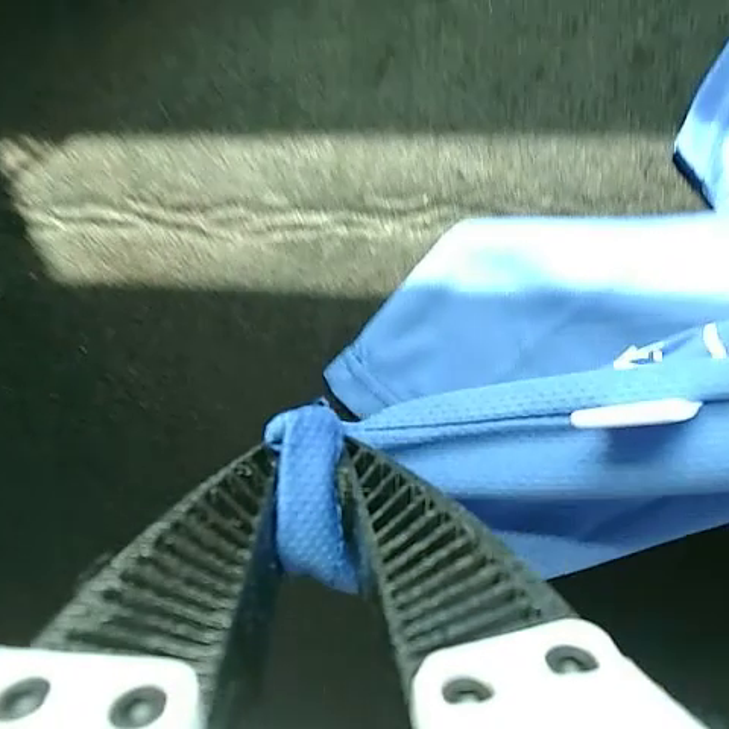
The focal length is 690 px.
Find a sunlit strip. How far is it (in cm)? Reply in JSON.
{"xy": [290, 213], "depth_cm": 30.0}
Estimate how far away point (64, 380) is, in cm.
32.2
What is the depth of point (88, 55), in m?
0.311
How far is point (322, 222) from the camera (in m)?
0.299
